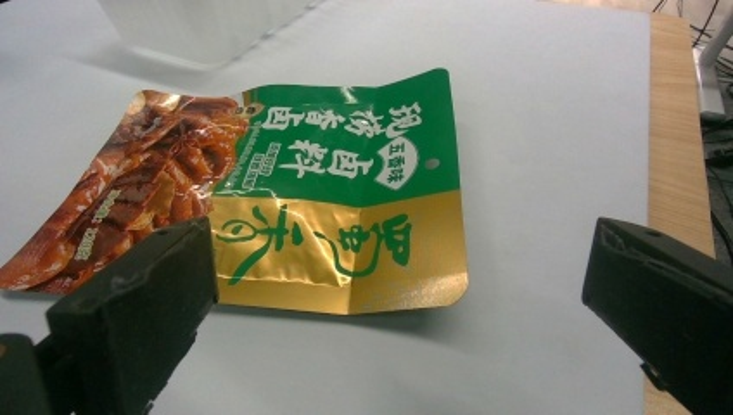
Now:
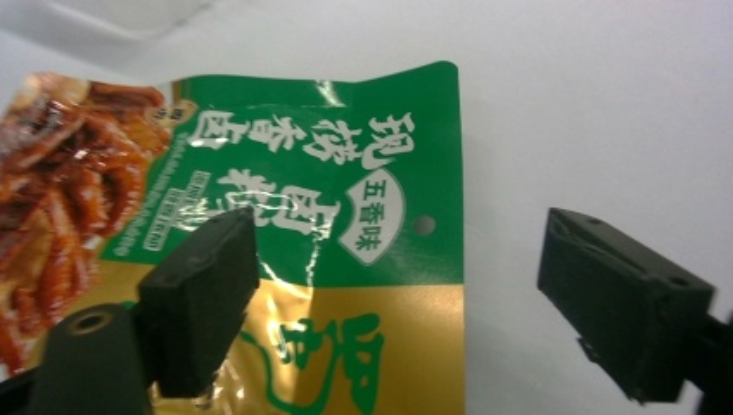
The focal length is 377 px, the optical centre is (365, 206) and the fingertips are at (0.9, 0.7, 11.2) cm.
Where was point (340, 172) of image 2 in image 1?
[370, 141]
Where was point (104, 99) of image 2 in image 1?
[192, 106]
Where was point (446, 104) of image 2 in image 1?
[442, 94]
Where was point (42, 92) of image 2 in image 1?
[147, 104]
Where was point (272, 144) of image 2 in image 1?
[322, 125]
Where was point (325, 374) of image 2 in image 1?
[374, 251]
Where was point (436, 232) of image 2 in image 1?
[440, 166]
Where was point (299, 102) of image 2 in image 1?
[338, 101]
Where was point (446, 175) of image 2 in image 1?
[445, 135]
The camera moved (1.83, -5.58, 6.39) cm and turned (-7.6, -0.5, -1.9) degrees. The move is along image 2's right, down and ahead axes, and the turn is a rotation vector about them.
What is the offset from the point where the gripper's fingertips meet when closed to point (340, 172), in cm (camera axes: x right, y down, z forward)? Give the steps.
In image 1: (370, 141)
Lens distortion: small
With the camera's turn undone = (370, 141) rotated by (7.6, 0.5, 1.9) degrees = (377, 88)
Disparity in y = 88 − 172 = -84 px
Pixels from centre = 88 − 206 = -118 px
Depth = (focal length × move down − pixels from centre × move ahead) / disparity = (377 × (-5.58) − (-118) × 6.39) / (-84) = (-2103.66 − (-754.02)) / (-84) = -1349.64 / (-84) = 16.1 cm
Right of the camera = (x − centre x) × depth / focal length = (340 − 365) × 16.1 / 377 = -1.1 cm
Down from the camera = (y − centre y) × depth / focal length = (172 − 206) × 16.1 / 377 = -1.5 cm
Offset = (right, down, depth) − fingertips = (-1.1, -1.5, 16.1) − (0.9, 0.7, 11.2) = (-2.0, -2.2, 4.9) cm
If I closed now, would that point be between the fingertips? no
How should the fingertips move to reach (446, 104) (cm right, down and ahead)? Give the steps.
In image 1: (442, 94)
Lens distortion: small
With the camera's turn undone = (442, 94) rotated by (7.6, 0.5, 1.9) degrees = (454, 40)
Disparity in y = 40 − 104 = -64 px
Pixels from centre = 40 − 206 = -166 px
Depth = (focal length × move down − pixels from centre × move ahead) / disparity = (377 × (-5.58) − (-166) × 6.39) / (-64) = (-2103.66 − (-1060.74)) / (-64) = -1042.92 / (-64) = 16.3 cm
Right of the camera = (x − centre x) × depth / focal length = (446 − 365) × 16.3 / 377 = 3.5 cm
Down from the camera = (y − centre y) × depth / focal length = (104 − 206) × 16.3 / 377 = -4.4 cm
Offset = (right, down, depth) − fingertips = (3.5, -4.4, 16.3) − (0.9, 0.7, 11.2) = (2.6, -5.1, 5.1) cm
If I closed now, would that point be between the fingertips? no
